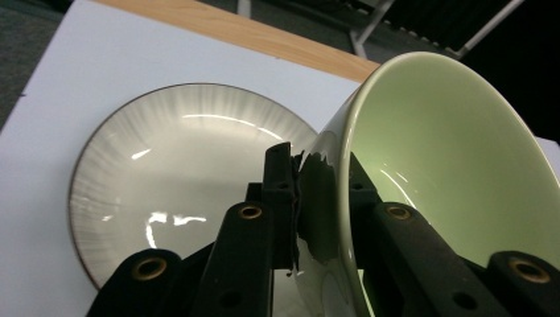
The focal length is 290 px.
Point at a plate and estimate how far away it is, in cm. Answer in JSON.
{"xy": [172, 178], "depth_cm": 19.5}
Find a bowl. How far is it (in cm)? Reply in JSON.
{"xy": [429, 178], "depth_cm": 18.0}
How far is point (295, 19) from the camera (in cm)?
163.6
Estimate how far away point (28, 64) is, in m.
0.882
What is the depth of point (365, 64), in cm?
45.7
